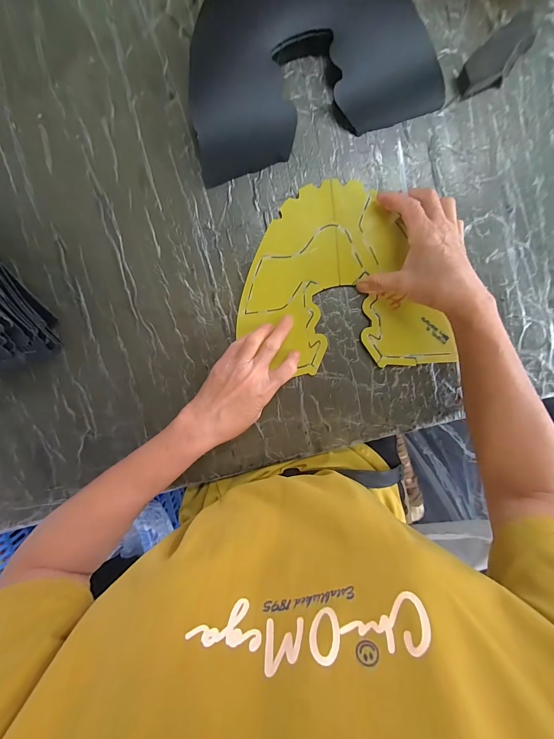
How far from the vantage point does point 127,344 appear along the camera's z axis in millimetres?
374

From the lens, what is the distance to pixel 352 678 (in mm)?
155

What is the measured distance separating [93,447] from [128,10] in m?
0.498

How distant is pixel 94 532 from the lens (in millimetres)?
287

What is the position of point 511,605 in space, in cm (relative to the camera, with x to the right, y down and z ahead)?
(14.7, 14.9, 18.8)

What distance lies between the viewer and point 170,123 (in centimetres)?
33.8

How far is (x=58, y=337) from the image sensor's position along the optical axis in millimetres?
371

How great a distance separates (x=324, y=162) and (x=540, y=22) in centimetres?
26.1

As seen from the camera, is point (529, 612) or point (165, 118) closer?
point (529, 612)

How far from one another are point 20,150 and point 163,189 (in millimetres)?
168

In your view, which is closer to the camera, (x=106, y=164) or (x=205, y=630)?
(x=205, y=630)

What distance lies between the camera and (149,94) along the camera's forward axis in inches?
13.11

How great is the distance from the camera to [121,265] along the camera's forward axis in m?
0.363

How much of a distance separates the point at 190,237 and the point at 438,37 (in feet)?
1.131

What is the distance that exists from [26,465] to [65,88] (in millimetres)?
454

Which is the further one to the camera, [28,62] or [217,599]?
[28,62]

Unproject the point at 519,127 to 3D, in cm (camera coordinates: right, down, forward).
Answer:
(27.1, -27.1, 33.5)

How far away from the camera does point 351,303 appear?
0.367 meters

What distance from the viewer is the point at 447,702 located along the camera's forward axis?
0.459ft

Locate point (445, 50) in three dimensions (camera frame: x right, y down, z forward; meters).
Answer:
(0.183, -0.347, 0.326)

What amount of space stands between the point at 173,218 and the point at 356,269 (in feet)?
0.736
